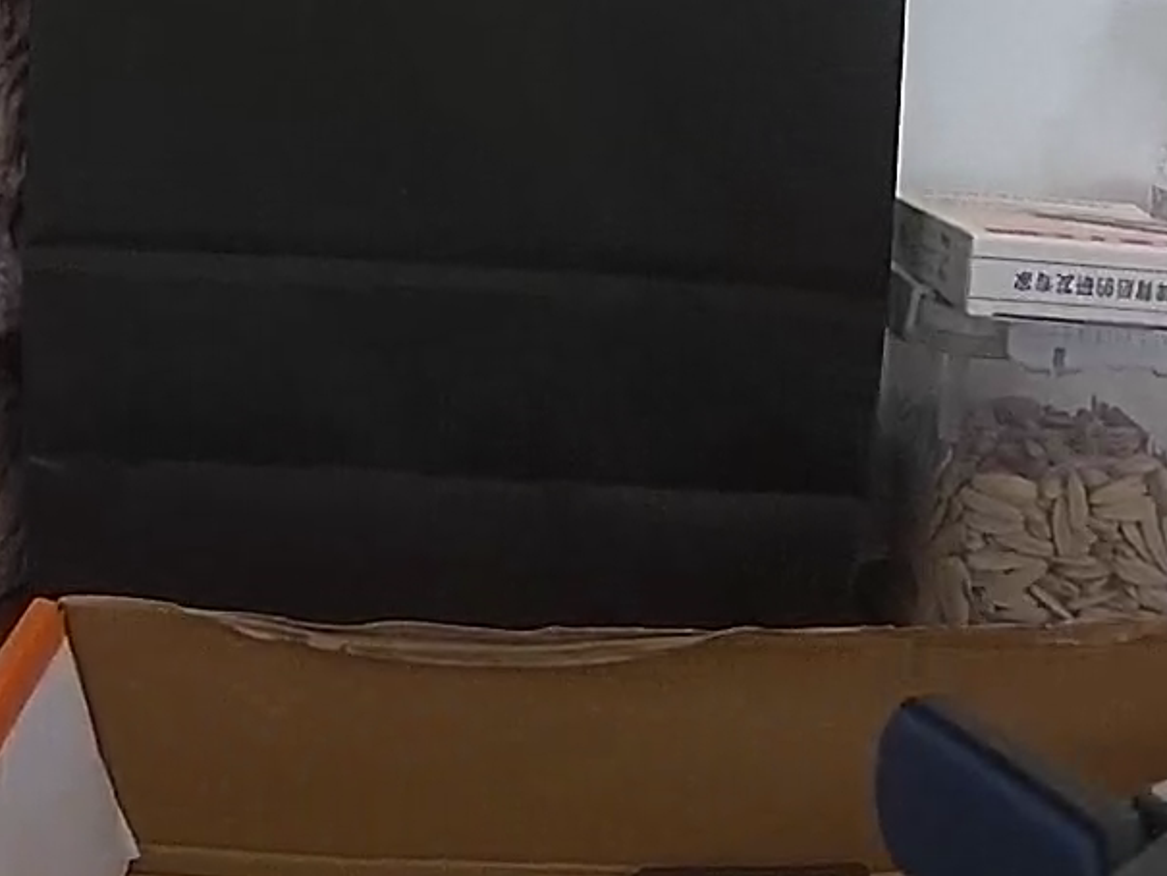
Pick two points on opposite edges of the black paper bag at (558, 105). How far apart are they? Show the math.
Physical span ~ 24.7 cm
Edge pixels: (31, 88), (895, 117)
Span in the image = sqrt((895 - 31)**2 + (117 - 88)**2) = 864 px
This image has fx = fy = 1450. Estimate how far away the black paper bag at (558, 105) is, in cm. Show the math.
Depth = focal length * physical span / span in the image = 1450 * 24.7 / 864 = 41.5 cm
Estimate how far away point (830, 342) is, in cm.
40.0
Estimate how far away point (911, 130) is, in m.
0.50
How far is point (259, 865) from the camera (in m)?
0.32
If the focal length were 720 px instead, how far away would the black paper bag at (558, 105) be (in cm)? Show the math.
Depth = focal length * physical span / span in the image = 720 * 24.7 / 864 = 20.6 cm
